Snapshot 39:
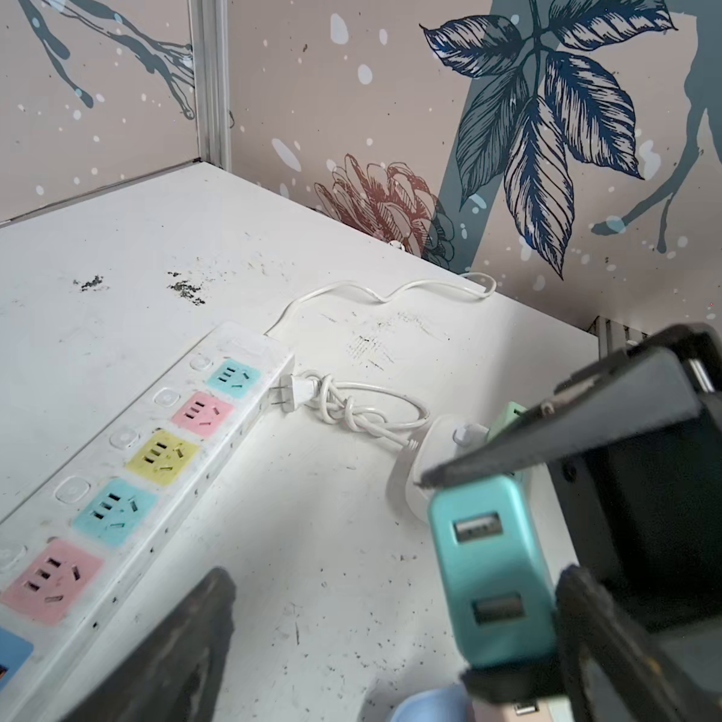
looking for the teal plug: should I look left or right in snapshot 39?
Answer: right
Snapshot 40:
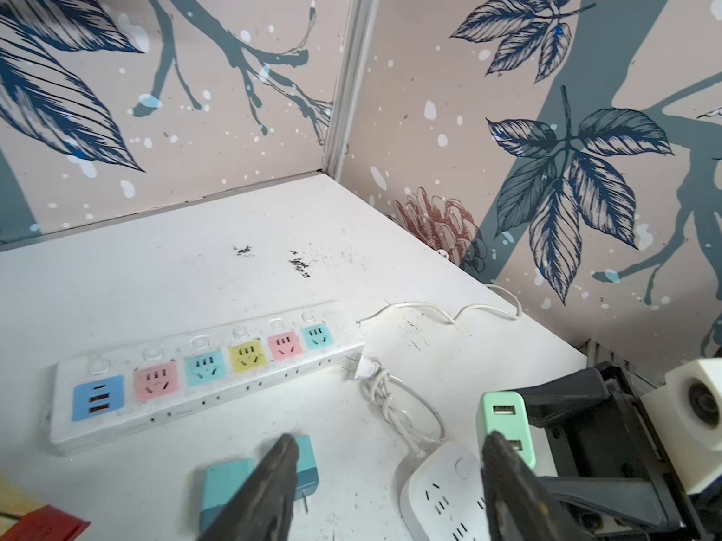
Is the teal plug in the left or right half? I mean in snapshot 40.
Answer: right
